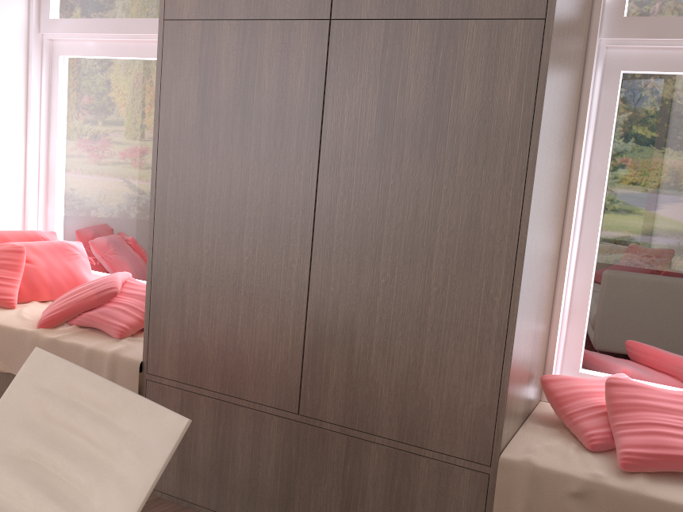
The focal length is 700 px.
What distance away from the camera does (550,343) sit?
260 cm

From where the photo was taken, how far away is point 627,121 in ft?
8.30

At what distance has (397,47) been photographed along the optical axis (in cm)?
215

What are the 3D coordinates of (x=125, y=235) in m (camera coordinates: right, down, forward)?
(-1.12, -0.10, 3.68)

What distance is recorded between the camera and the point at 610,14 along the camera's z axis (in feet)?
8.05

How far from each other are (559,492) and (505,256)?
70 centimetres

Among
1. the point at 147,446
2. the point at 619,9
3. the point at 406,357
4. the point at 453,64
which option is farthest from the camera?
the point at 619,9

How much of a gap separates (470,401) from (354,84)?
1.05m

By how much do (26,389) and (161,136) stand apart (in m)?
1.06

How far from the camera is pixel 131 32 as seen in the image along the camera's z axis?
3444mm

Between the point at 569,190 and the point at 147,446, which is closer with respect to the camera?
the point at 147,446

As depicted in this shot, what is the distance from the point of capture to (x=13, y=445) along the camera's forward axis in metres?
1.87

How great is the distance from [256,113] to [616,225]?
53.8 inches

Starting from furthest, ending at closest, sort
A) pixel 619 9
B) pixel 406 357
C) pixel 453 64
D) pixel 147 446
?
pixel 619 9
pixel 406 357
pixel 453 64
pixel 147 446

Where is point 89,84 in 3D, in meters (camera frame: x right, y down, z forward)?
(-1.31, -0.89, 3.71)

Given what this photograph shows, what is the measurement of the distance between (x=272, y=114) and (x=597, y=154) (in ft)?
3.92

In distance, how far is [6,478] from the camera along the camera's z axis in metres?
1.81

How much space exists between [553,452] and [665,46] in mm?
1434

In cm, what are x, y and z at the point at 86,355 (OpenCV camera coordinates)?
(-102, 40, 283)

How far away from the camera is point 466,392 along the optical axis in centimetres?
214

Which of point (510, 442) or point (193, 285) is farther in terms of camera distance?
point (193, 285)

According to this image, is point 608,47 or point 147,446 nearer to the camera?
point 147,446

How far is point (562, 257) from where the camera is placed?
2.56 meters
